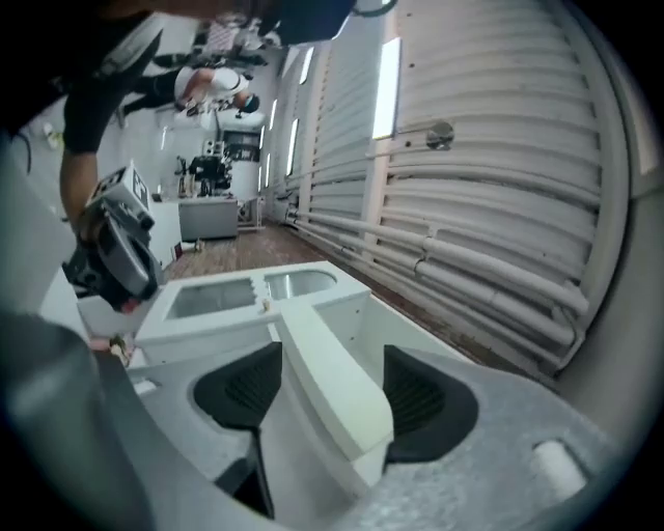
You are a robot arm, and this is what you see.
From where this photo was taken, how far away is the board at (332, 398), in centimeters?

It's 14.2 centimeters away.

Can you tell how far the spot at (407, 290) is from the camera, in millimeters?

It's about 1166 millimeters away.

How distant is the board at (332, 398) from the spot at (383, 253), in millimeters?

I get 1219 millimeters.

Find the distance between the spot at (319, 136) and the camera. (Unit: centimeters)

Maybe 282.3 centimeters.

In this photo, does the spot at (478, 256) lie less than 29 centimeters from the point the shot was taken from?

No.

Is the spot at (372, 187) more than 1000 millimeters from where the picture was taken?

Yes.

